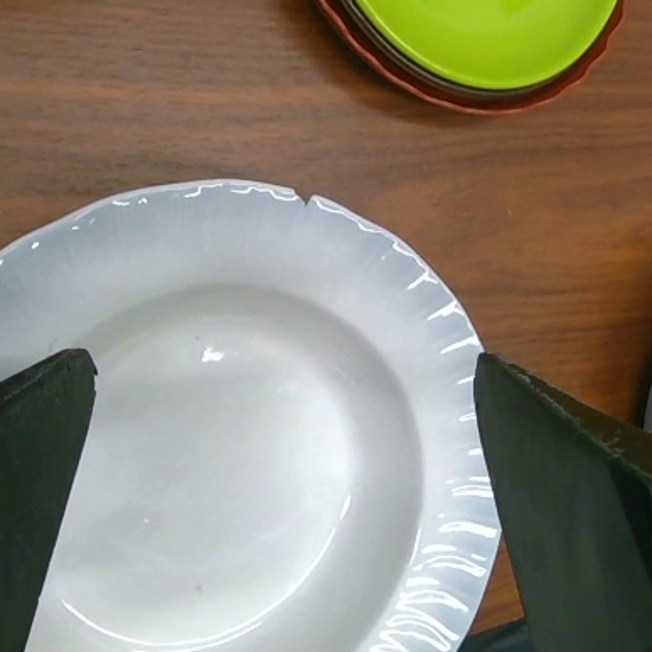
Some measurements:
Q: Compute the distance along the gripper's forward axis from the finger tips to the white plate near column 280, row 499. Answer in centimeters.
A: 1.3 centimeters.
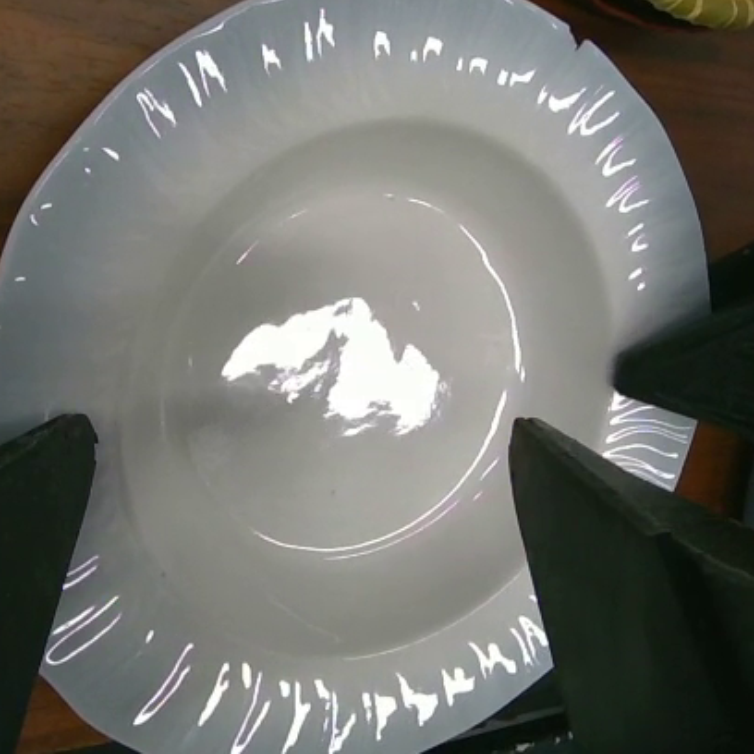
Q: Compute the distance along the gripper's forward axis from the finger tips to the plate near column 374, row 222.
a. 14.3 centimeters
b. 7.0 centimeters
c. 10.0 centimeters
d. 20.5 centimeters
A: b. 7.0 centimeters
